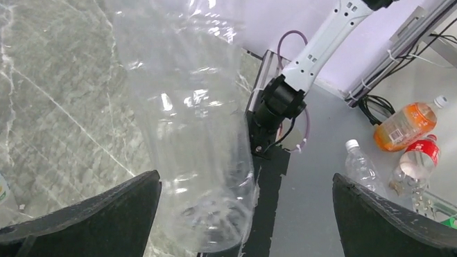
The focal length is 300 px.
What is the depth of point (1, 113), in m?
0.47
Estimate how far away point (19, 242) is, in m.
0.06
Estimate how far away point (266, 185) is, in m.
0.61
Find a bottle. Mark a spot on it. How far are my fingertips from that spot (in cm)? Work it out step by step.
Where the fingertips would meet: at (244, 179), depth ~ 14.9 cm
Bottle: at (410, 124), depth ~ 78.1 cm
Ahead = object depth - fingertip depth = 78.1 - 14.9 = 63.2 cm
Right of the fingertips ~ 40.7 cm
Down from the fingertips ~ -6.9 cm
Straight-line distance = sqrt(ahead**2 + right**2 + down**2) = sqrt(63.2**2 + 40.7**2 + (-6.9)**2) = 75.5 cm
